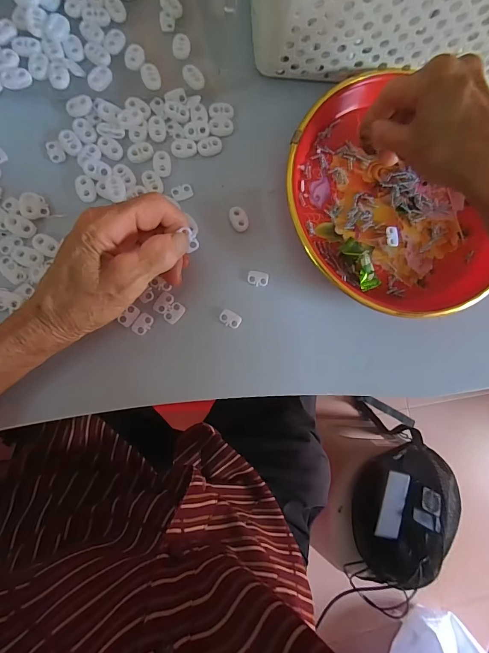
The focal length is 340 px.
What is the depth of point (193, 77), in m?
0.291
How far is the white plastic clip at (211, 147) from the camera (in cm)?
30.2
